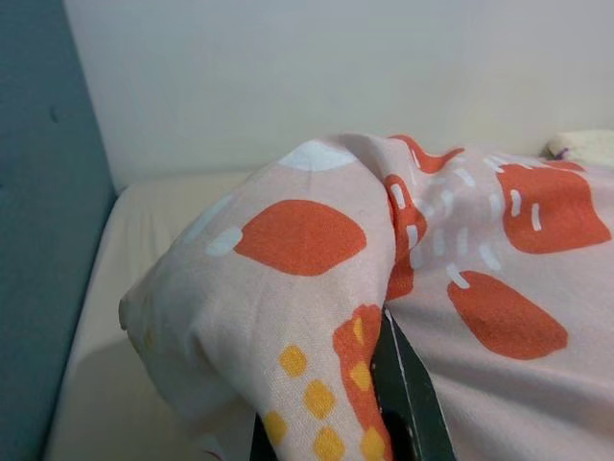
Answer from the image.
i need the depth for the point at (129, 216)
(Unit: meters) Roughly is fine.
It's 0.80m away.
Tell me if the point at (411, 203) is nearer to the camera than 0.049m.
nope
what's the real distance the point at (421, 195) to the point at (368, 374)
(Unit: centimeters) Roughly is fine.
That's roughly 7cm.
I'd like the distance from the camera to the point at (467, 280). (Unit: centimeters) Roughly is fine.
The depth is 11cm.
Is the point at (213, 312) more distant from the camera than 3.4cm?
yep
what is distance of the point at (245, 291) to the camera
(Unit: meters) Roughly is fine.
Approximately 0.07m.
